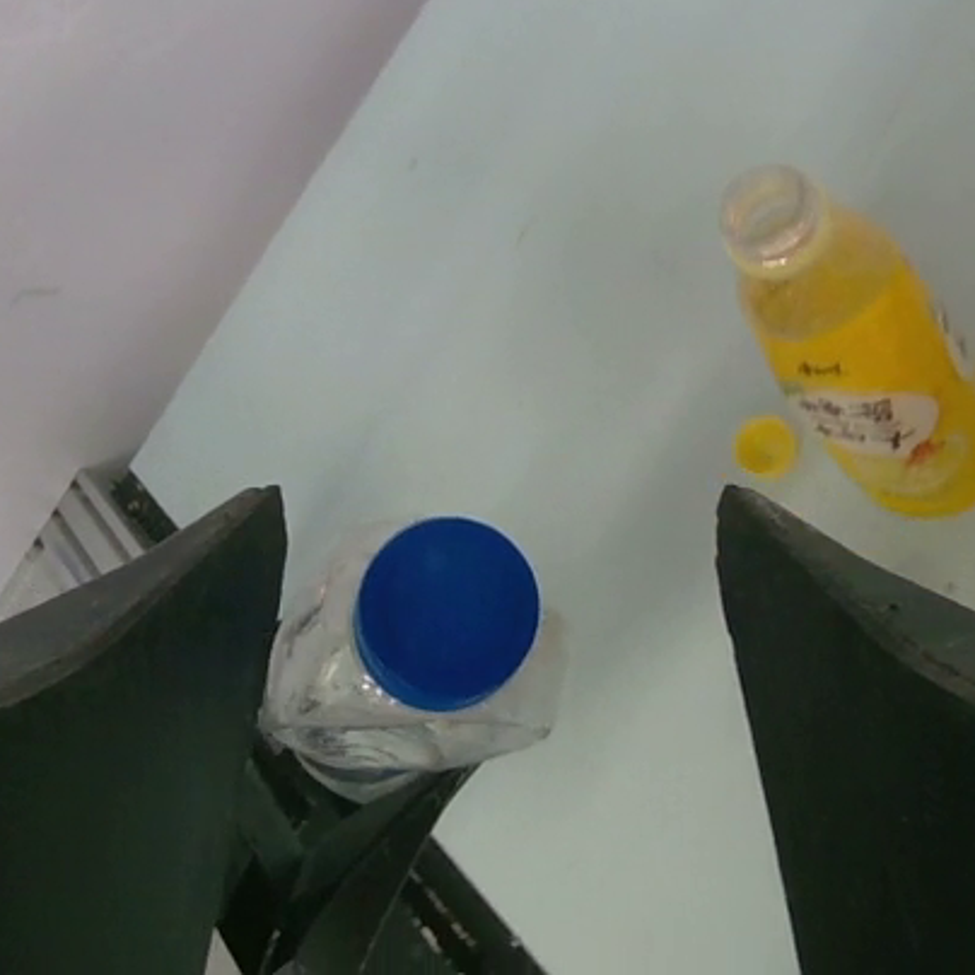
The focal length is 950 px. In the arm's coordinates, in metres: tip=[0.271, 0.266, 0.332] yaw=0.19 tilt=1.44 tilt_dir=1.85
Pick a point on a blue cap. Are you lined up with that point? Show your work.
Blue cap: pixel (450, 611)
Going straight down, the gripper lands at: (945, 766)
Offset right in the picture ≈ -0.014 m
Offset up in the picture ≈ -0.013 m, ignoring height (the point only appears above the landing spot because of the viewpoint)
Picture right, in the arm's axes = (cos(yaw), sin(yaw)) = (cos(0.19), sin(0.19)) = (0.982, 0.189)
Picture up, in the arm's axes = (-sin(yaw), cos(yaw)) = (-0.189, 0.982)
Move = offset right × picture right + offset up × picture up = -0.014 × (0.982, 0.189) + (-0.013) × (-0.189, 0.982) = (-0.011, -0.015) m
Target = tip + move = (0.271, 0.266) + (-0.011, -0.015) = (0.260, 0.251) m
Length of the move = √((-0.011)² + (-0.015)²) = 0.019 m
Lined up (within 0.02 m)? 0.019 < 0.02, so yes
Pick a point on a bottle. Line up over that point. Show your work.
Bottle: pixel (867, 358)
Going straight down, the gripper lands at: (945, 766)
Offset right in the picture ≈ 0.033 m, ignoring height (the point only appears left of the landing spot because of the viewpoint)
Offset up in the picture ≈ 0.098 m
Picture right, in the arm's axes = (cos(yaw), sin(yaw)) = (cos(0.19), sin(0.19)) = (0.982, 0.189)
Picture up, in the arm's axes = (-sin(yaw), cos(yaw)) = (-0.189, 0.982)
Move = offset right × picture right + offset up × picture up = 0.033 × (0.982, 0.189) + 0.098 × (-0.189, 0.982) = (0.014, 0.102) m
Target = tip + move = (0.271, 0.266) + (0.014, 0.102) = (0.285, 0.368) m
Length of the move = √(0.014² + 0.102²) = 0.103 m
Lined up already (within 0.02 m)? 0.103 ≥ 0.02, so no
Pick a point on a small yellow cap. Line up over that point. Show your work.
Small yellow cap: pixel (766, 442)
Going straight down, the gripper lands at: (945, 766)
Offset right in the picture ≈ -0.048 m
Offset up in the picture ≈ 0.155 m
Picture right, in the arm's axes = (cos(yaw), sin(yaw)) = (cos(0.19), sin(0.19)) = (0.982, 0.189)
Picture up, in the arm's axes = (-sin(yaw), cos(yaw)) = (-0.189, 0.982)
Move = offset right × picture right + offset up × picture up = -0.048 × (0.982, 0.189) + 0.155 × (-0.189, 0.982) = (-0.076, 0.143) m
Target = tip + move = (0.271, 0.266) + (-0.076, 0.143) = (0.195, 0.409) m
Length of the move = √((-0.076)² + 0.143²) = 0.162 m
Lined up already (within 0.02 m)? 0.162 ≥ 0.02, so no
